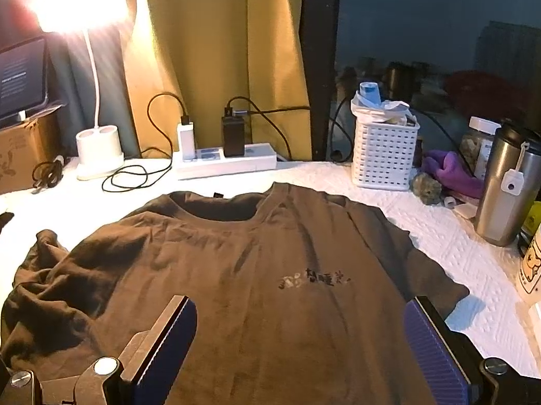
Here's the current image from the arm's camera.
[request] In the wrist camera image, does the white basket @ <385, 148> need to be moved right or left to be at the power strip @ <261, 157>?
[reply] left
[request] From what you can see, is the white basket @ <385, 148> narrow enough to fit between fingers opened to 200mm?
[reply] yes
